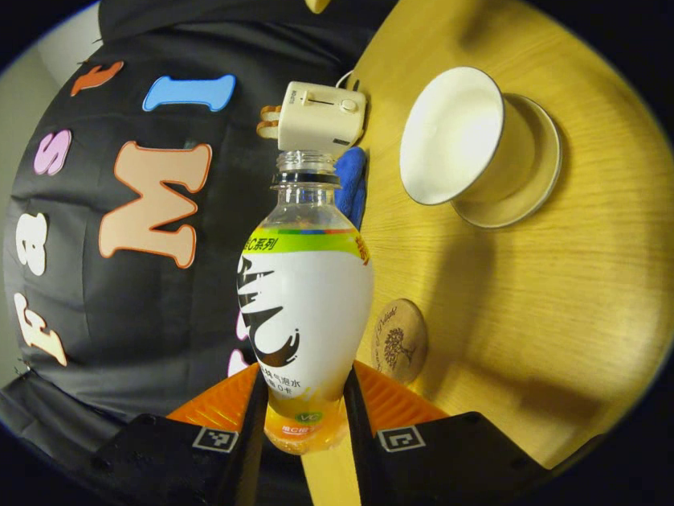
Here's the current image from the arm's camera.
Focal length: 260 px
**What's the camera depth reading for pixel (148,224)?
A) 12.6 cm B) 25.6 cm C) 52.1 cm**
C

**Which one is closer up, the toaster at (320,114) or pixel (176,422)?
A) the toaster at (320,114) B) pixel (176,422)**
B

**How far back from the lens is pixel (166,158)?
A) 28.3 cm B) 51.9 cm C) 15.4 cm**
B

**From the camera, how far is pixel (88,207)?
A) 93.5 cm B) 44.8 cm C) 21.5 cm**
B

